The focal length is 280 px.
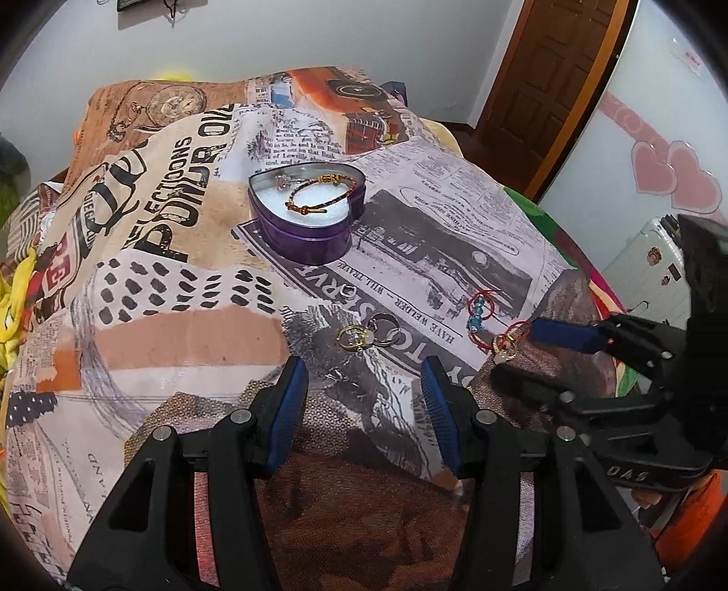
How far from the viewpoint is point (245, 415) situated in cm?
7.6

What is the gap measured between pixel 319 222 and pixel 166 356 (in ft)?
0.42

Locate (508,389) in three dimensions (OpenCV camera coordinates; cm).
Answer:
(7.7, 5.2, 13.1)

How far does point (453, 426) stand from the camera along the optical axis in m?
0.08

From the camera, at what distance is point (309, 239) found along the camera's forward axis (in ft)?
0.61

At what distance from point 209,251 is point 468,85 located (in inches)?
86.34

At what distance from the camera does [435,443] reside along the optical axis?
0.12 meters

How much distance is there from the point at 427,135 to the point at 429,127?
114 mm

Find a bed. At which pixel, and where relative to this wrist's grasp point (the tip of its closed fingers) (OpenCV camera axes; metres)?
(136, 282), offset (-0.140, -0.041, -0.001)

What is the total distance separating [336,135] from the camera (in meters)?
0.32

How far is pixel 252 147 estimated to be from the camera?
0.25 metres

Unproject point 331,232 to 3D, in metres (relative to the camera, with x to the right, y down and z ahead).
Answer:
(-0.023, -0.041, 0.186)

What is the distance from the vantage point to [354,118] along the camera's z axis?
1.216 ft

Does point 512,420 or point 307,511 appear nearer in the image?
point 307,511

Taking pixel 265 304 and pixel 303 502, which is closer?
pixel 303 502

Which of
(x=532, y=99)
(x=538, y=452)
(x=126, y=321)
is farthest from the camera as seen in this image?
(x=532, y=99)

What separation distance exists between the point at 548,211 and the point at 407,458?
1327 mm

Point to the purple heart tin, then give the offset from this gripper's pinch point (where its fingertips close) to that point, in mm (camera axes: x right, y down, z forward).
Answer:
[307,227], offset (-38, -79, 49)

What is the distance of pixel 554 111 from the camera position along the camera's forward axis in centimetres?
116.4
